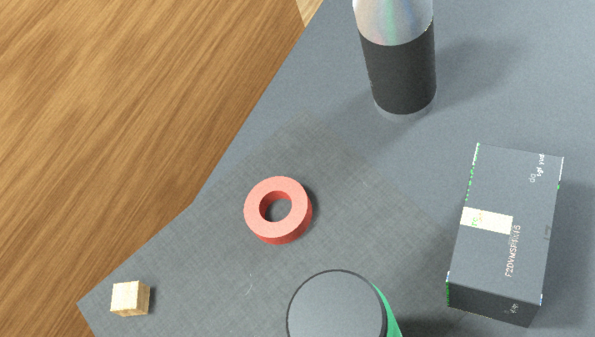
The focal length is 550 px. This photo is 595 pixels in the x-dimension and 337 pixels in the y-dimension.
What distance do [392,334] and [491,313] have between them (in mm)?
138

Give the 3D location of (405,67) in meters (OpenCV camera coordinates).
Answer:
(0.091, -0.085, 0.465)

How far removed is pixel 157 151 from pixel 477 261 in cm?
72.1

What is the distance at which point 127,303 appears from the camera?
0.498 m

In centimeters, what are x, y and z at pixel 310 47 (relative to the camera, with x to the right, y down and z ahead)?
(1.4, -13.4, 61.4)

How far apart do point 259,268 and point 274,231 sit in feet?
0.125

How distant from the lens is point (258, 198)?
0.520 meters

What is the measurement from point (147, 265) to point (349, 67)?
0.288m

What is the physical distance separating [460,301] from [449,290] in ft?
0.083

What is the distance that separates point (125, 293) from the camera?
503 millimetres

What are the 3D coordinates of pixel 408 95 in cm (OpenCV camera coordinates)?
(10.1, -6.6, 50.0)

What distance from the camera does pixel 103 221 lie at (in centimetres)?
94.3

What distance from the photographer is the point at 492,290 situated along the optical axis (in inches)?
14.86

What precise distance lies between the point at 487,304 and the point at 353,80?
0.890 feet

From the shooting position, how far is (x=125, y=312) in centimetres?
50.6

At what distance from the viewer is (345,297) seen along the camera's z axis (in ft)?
1.057

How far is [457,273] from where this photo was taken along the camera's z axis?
15.29 inches

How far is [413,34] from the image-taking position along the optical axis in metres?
0.432
